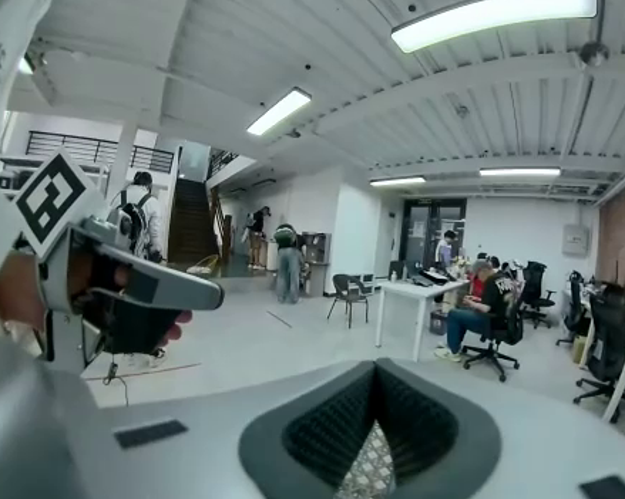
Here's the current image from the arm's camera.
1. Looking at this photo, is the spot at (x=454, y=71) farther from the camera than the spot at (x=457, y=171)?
no
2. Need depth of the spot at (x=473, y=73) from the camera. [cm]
about 119 cm
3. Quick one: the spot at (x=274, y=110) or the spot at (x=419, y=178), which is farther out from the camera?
the spot at (x=419, y=178)
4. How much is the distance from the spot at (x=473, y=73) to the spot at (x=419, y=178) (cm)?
about 230 cm
